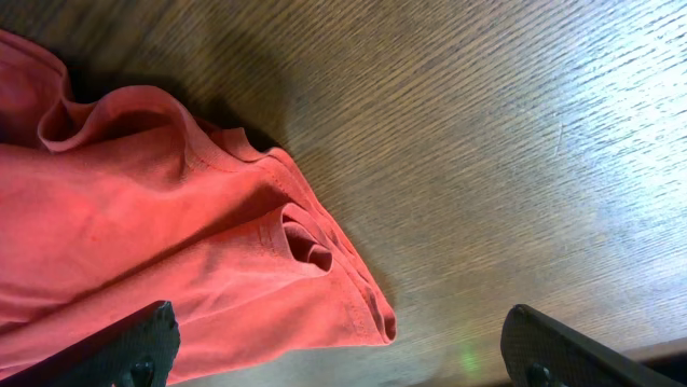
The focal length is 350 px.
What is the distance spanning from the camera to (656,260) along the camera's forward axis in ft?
0.574

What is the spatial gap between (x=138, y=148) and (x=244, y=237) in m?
0.058

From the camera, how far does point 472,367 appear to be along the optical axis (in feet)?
0.809

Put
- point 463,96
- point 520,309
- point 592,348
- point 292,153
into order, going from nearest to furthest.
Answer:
point 592,348 → point 520,309 → point 463,96 → point 292,153

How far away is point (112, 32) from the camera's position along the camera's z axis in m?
0.137

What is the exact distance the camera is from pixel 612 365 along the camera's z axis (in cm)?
6.1

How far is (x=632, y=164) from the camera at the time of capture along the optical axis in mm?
147

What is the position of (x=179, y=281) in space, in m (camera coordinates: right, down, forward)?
(-0.087, 0.047, 0.184)

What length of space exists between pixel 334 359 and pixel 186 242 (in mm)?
148

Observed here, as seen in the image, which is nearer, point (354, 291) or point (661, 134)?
point (661, 134)

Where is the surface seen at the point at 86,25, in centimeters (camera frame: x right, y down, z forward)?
(-10.1, -6.7, 13.6)

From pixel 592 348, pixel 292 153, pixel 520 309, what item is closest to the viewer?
pixel 592 348

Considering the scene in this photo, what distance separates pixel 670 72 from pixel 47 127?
24.0 centimetres

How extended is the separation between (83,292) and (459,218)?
0.710 ft

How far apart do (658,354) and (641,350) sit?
1.0cm

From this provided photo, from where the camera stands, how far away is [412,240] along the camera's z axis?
0.184m

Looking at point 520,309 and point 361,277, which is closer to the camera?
point 520,309

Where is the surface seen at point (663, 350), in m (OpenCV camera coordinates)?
(0.196, 0.096, 0.215)

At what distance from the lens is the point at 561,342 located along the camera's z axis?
0.072m

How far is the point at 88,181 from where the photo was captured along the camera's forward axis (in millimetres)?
151

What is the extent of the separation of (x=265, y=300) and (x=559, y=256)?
0.531 feet

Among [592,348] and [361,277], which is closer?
[592,348]

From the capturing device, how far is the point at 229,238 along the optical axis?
0.166m
